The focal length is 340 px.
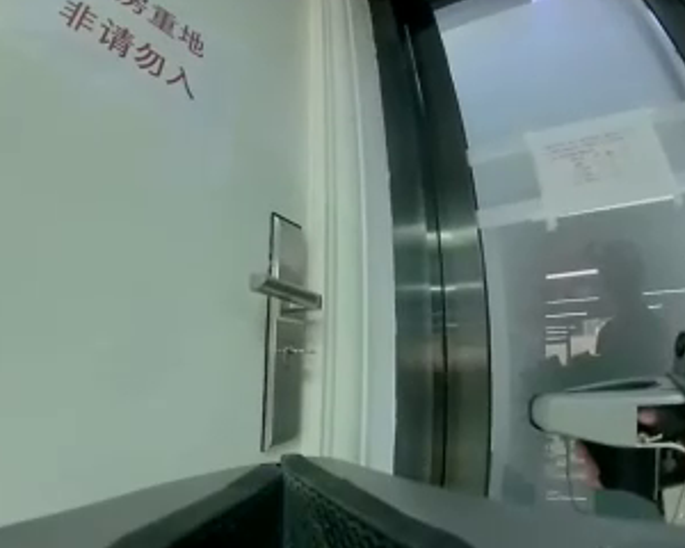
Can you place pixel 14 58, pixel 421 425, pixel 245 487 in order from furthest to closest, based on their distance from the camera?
pixel 421 425, pixel 14 58, pixel 245 487

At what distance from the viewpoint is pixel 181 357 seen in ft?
1.07

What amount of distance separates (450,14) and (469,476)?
143.6cm

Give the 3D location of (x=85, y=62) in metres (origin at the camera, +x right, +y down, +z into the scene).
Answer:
(-0.251, -0.225, 0.262)

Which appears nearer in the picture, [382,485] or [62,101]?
[382,485]

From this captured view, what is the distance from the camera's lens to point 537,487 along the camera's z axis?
66.0 centimetres

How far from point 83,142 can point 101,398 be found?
242 mm

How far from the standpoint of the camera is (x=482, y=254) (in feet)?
2.82

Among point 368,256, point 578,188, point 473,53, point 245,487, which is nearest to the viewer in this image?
point 245,487

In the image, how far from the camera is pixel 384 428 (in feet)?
2.19

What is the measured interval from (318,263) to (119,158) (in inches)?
12.98

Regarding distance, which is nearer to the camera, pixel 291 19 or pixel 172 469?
pixel 172 469

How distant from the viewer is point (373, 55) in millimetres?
1006

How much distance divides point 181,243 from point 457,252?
715 mm

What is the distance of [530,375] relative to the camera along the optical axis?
740mm

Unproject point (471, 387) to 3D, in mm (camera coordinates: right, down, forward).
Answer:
(310, 262, 782)

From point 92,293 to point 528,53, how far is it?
1.24 meters

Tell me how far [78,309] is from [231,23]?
1.659ft

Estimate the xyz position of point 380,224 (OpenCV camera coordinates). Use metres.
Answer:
(0.086, -0.111, 0.781)

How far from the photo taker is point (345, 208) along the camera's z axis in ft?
2.00

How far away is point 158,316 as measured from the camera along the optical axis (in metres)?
0.31

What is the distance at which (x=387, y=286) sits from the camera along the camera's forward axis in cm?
76.3

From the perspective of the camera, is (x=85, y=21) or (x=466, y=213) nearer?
(x=85, y=21)
